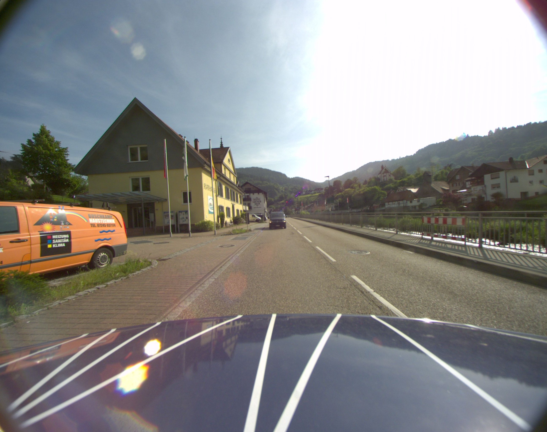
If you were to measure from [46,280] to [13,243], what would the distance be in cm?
106

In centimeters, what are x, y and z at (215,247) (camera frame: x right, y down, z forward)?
(-325, 158, 1052)

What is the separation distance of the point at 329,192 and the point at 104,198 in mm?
24489

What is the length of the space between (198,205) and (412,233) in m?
18.1

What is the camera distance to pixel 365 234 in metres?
12.1

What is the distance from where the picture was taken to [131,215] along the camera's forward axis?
2011 cm

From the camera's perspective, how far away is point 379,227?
12976 millimetres

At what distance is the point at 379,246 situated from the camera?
9.09 m

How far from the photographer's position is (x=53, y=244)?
4.47m

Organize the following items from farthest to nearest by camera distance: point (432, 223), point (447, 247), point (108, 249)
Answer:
point (432, 223) → point (447, 247) → point (108, 249)

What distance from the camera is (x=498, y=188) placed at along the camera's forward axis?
156ft

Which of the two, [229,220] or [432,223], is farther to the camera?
[229,220]

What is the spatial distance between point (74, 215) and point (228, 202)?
2456cm

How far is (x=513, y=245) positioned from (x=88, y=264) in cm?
1187

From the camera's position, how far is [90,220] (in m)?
5.46

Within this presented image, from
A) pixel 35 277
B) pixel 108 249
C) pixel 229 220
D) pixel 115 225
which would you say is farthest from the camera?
pixel 229 220

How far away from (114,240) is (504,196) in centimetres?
7313

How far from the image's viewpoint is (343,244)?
392 inches

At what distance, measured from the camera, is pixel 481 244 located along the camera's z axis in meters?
6.39

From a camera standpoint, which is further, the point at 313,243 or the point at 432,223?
the point at 313,243

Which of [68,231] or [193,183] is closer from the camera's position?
[68,231]

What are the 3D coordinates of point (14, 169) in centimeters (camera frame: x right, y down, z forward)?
(-2944, -549, 2171)

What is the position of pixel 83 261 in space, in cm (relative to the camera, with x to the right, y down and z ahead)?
(-512, 115, 513)
